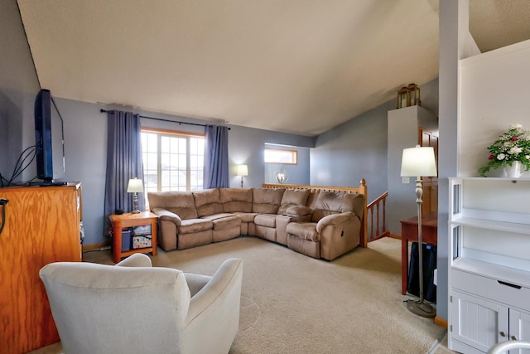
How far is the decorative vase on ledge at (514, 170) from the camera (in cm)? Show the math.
Edge pixels: (503, 168), (522, 167)
Real size ≈ 12.7 cm
Size in pixels = sqrt((522 - 503)^2 + (168 - 167)^2) = 19 px
Focal length ≈ 240 px
Depth = focal length * real size / size in pixels = 240 * 12.7 / 19 = 160.4 cm
